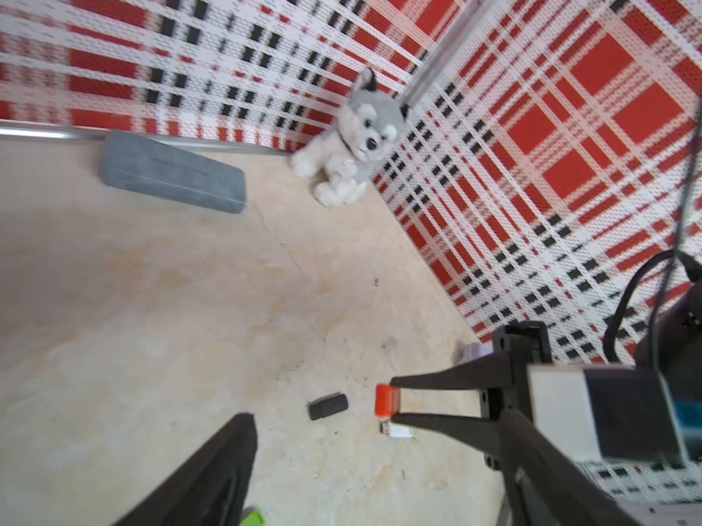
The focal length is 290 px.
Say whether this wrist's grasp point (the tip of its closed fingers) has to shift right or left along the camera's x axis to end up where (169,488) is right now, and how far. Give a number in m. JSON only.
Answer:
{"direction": "left", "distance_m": 0.047}

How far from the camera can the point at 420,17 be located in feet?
1.86

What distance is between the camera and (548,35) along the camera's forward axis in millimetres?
540

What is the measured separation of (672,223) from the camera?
0.48 metres

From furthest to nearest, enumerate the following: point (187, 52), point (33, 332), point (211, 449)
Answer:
1. point (187, 52)
2. point (33, 332)
3. point (211, 449)

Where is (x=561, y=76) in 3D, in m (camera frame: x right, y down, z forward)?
(0.410, -0.341, 0.539)

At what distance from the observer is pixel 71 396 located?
0.893 ft

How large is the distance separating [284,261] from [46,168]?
0.916 ft

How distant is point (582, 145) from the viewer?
0.54 metres

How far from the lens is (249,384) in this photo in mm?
353

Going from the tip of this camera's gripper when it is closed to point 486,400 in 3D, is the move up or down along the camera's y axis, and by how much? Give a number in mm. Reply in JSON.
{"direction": "down", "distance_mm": 49}

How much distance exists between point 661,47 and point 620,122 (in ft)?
0.37

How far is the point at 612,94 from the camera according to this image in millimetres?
497

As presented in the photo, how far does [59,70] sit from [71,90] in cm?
2.6

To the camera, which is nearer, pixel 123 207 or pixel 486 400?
pixel 486 400

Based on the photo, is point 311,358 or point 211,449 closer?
point 211,449

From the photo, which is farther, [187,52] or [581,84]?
[581,84]

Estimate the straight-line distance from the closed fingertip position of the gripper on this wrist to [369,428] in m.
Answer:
0.35

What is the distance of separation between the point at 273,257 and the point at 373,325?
19.6 centimetres

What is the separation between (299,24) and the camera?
0.47 metres

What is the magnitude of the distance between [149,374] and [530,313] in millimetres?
714

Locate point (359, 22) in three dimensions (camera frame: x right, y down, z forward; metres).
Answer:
(0.017, -0.393, 0.512)

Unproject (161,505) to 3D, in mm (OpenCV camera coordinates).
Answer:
(-38, 46, 64)

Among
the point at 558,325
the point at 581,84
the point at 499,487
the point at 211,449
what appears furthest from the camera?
the point at 558,325

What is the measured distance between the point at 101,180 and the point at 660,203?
2.827ft

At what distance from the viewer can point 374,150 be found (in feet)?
1.67

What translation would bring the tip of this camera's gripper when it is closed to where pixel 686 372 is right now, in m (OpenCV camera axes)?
(0.176, 0.007, 0.053)
